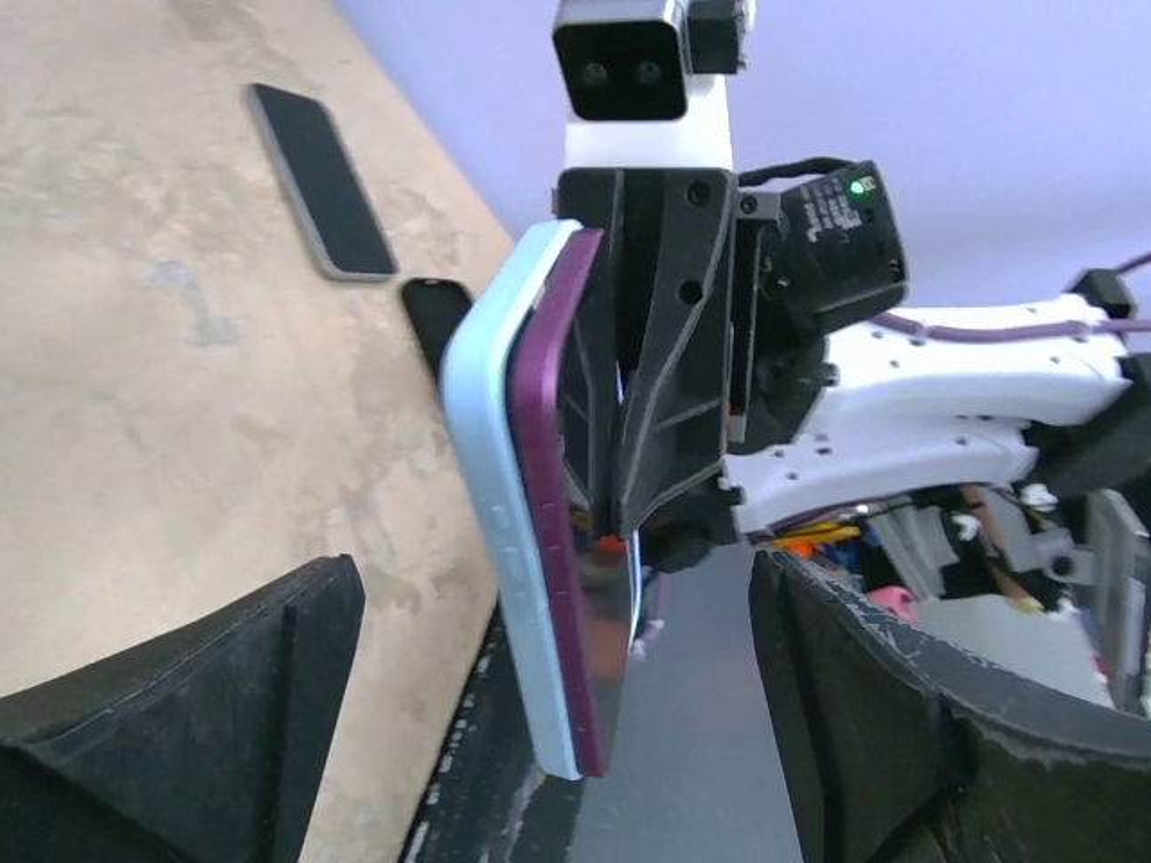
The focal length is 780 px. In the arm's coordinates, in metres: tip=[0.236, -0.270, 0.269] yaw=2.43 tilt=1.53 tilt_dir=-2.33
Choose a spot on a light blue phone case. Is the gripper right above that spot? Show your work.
Light blue phone case: pixel (472, 382)
Spot straight below the gripper: (11, 796)
Offset right in the picture ≈ -0.030 m, after correcting for the viewing angle (in raw pixels, the point is right of the landing spot)
Offset up in the picture ≈ 0.024 m
Picture right, in the arm's axes = (cos(yaw), sin(yaw)) = (cos(2.43), sin(2.43)) = (-0.757, 0.653)
Picture up, in the arm's axes = (-sin(yaw), cos(yaw)) = (-0.653, -0.757)
Move = offset right × picture right + offset up × picture up = -0.030 × (-0.757, 0.653) + 0.024 × (-0.653, -0.757) = (0.007, -0.038) m
Target = tip + move = (0.236, -0.270) + (0.007, -0.038) = (0.243, -0.308) m
Length of the move = √(0.007² + (-0.038)²) = 0.039 m
Lined up (within 0.02 m)? 0.039 ≥ 0.02, so no
